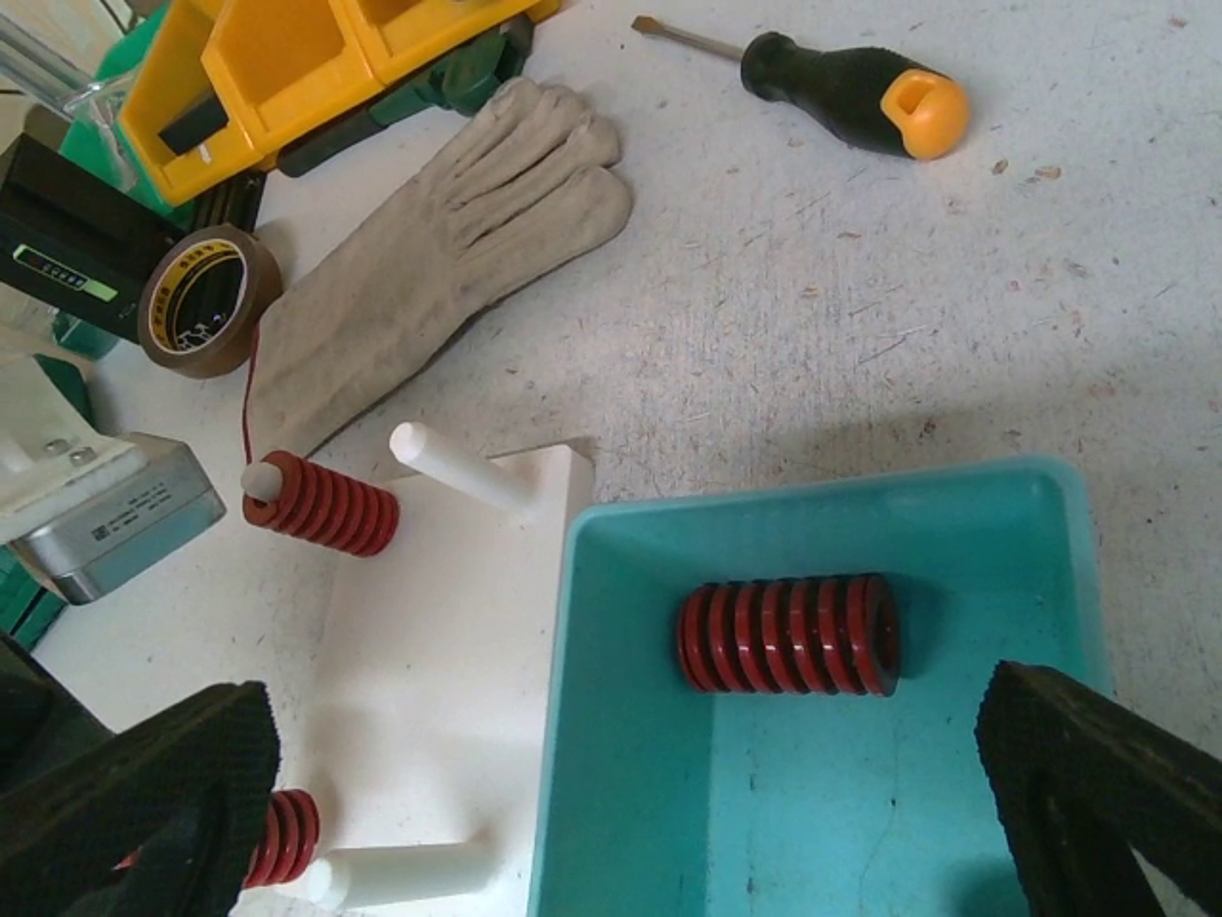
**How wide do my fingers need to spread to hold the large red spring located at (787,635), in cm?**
roughly 2.8cm

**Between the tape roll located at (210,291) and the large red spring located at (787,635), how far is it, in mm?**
The distance is about 458mm.

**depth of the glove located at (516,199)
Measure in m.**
I'd say 0.332m.

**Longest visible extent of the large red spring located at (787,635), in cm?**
5.6cm, roughly.

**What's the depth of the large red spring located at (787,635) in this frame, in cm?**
Roughly 18.7cm from the viewpoint.

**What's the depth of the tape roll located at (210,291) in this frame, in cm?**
Maybe 48.9cm.

